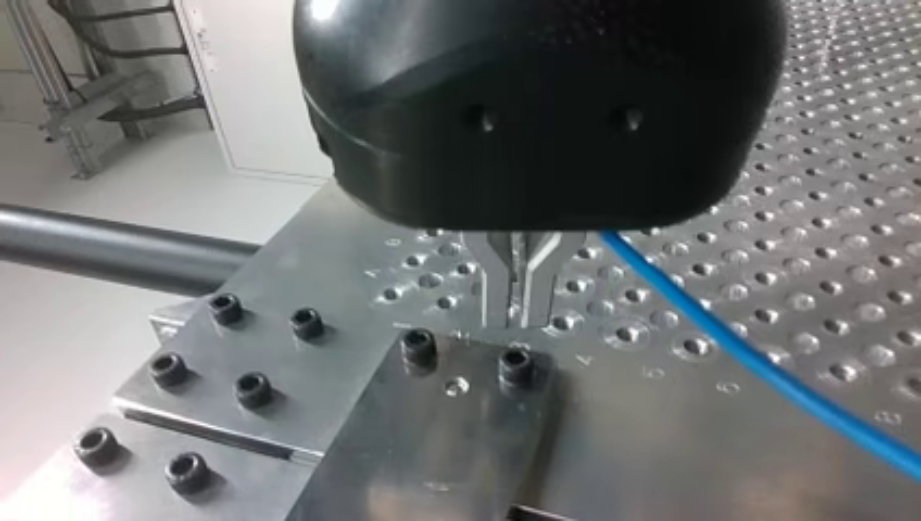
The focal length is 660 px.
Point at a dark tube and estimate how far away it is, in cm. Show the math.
Pixel: (116, 252)
Endpoints: (120, 282), (129, 224)
Span in the image = sqrt((129 - 120)**2 + (282 - 224)**2) = 59 px
Real span ~ 2.8 cm
Distance = focal length * real span / span in the image = 660 * 2.8 / 59 = 31.3 cm
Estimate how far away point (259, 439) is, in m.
0.180
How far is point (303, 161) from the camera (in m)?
1.678
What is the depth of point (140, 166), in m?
1.835
